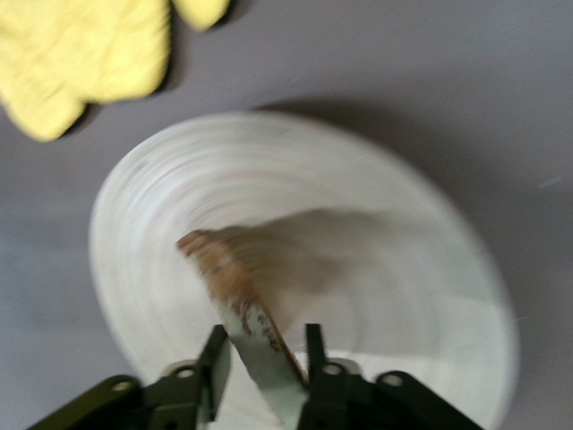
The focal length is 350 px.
remaining stroke from fingertips to the plate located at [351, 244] ... 7.6 centimeters.
the plate in-plane fingertip correction ... 5.4 centimeters to the right; 3.2 centimeters up.
